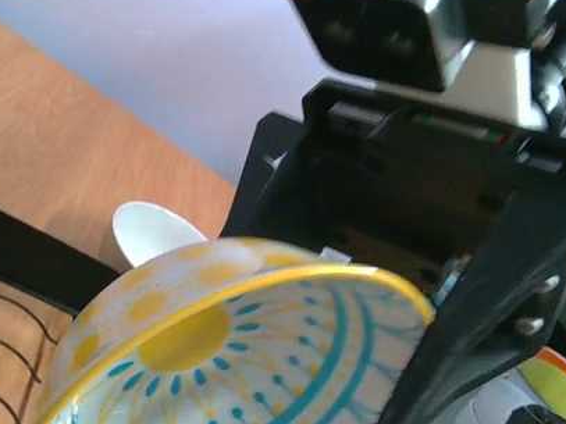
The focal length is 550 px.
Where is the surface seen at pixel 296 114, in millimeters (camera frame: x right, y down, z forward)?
(19, -141, 805)

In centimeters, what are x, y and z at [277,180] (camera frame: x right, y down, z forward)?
(-0.2, -1.0, 17.8)

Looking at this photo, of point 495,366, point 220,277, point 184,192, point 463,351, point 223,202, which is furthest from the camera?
point 223,202

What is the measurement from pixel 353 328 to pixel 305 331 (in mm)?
16

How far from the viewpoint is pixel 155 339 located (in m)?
0.160

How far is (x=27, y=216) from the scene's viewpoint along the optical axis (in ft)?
1.443

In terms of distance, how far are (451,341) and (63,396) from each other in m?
0.093

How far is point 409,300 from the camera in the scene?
13.7 centimetres

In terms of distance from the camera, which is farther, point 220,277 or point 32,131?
point 32,131

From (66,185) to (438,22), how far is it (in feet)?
1.500

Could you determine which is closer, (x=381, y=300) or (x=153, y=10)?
(x=381, y=300)

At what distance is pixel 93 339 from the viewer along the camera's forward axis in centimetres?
11.0

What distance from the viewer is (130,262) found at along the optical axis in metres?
0.386

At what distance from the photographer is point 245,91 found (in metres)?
0.780

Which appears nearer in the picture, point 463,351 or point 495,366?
point 463,351

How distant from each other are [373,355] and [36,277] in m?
0.266

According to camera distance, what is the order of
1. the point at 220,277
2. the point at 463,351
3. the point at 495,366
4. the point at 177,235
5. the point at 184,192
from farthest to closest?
the point at 184,192 > the point at 177,235 > the point at 495,366 > the point at 463,351 > the point at 220,277

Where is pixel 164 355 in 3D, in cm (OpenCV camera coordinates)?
(-3.7, 4.5, 16.5)

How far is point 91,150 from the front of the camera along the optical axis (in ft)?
1.957

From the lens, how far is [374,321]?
0.154 meters

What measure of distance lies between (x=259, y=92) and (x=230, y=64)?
57 millimetres

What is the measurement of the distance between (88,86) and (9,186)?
303 millimetres

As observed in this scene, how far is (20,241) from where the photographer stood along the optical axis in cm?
33.1
